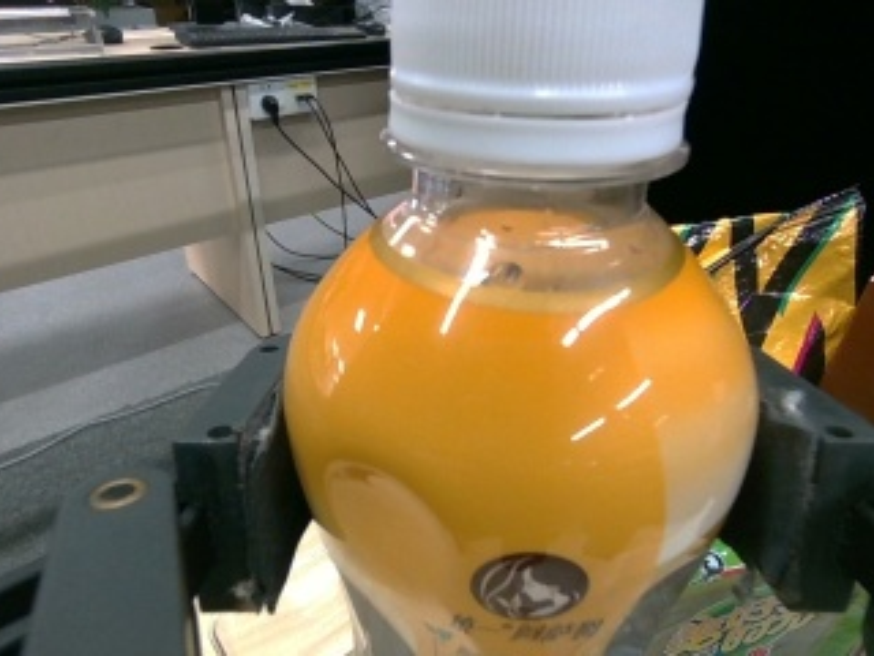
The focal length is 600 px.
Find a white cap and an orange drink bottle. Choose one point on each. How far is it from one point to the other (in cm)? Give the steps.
White cap: pixel (542, 66), depth ≈ 5.7 cm
Orange drink bottle: pixel (520, 397), depth ≈ 6.0 cm
Difference across the image ≈ 3.2 cm
Depth difference = 6.0 - 5.7 = 0.3 cm
Straight-line distance = √(difference across the image² + depth difference²) = √(3.2² + 0.3²) = 3.2 cm
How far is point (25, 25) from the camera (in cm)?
127.8
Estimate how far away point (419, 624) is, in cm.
7.2
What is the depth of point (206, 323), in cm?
169.7
